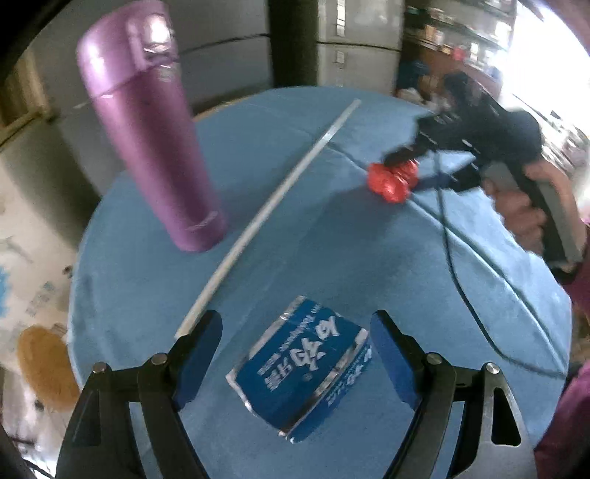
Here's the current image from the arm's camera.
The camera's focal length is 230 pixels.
### Give me the range from the camera to point (391, 234).
Depth: 8.9 in.

### Compared with point (365, 391), is the blue tablecloth seen at (332, 258) farther from the camera? Reply YES or NO.
YES

### Depth of the tall purple flask seen at (151, 147) from the viewer?
It's about 4.6 in away.

### How much larger is the depth of the long white stick seen at (273, 199) than that of point (135, 154)?
5.4 in more distance.

